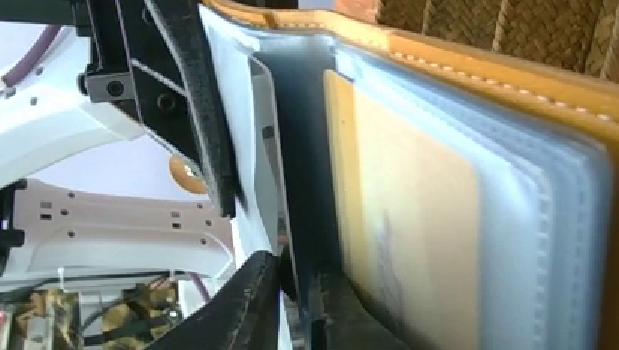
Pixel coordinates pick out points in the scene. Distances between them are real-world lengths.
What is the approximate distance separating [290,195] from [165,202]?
448 mm

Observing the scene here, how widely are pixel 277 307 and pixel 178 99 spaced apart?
104 mm

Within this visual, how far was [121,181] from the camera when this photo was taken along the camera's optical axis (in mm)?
898

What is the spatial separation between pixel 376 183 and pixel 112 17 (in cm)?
15.2

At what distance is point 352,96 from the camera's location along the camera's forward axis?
0.109 meters

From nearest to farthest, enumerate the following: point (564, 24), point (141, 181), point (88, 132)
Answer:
point (564, 24) → point (88, 132) → point (141, 181)

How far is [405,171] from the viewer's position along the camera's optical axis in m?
0.097

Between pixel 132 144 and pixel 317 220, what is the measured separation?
780 mm

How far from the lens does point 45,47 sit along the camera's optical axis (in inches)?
14.57

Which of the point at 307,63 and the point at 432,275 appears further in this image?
the point at 307,63

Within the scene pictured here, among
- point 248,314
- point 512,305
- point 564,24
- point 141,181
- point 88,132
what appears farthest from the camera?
point 141,181

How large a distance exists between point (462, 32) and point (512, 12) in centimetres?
9.1

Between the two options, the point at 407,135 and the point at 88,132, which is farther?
the point at 88,132

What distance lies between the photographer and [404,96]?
9.2cm

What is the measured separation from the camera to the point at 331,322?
0.099 m

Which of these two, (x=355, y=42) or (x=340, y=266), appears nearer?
(x=355, y=42)

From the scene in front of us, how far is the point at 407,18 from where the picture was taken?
49.6cm

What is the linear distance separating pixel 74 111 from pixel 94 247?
0.630ft

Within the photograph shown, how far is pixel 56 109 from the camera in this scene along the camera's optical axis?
1.185 feet

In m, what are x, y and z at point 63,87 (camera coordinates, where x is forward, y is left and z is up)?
(0.358, 0.136, 0.048)

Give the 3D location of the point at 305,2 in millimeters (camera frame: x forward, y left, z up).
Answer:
(823, 4, 220)

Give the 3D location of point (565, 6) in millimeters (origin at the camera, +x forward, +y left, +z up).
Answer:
(338, -136, 89)

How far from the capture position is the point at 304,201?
13.5 cm
